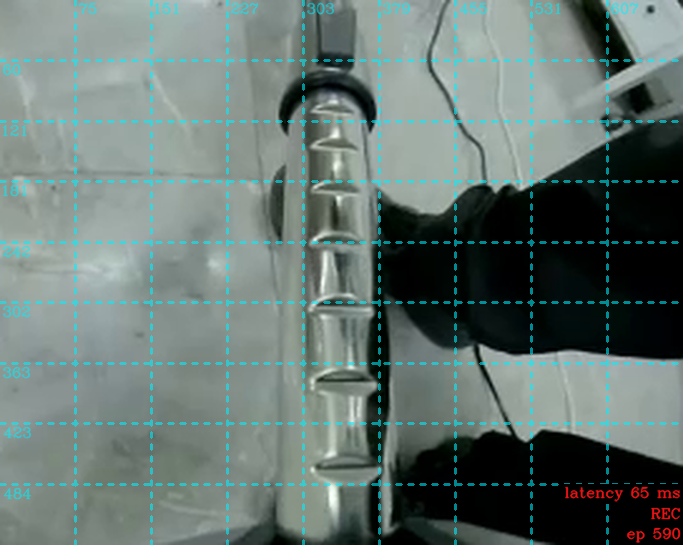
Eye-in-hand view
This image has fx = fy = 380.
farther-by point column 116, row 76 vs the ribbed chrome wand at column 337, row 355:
8.4 in
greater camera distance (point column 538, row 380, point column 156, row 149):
point column 538, row 380
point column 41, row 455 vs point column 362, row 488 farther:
point column 41, row 455
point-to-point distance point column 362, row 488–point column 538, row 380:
20.7 in
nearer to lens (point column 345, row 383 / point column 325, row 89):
point column 345, row 383
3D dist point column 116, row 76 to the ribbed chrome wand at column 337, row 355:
14.2 in
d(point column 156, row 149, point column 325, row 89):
9.3 in
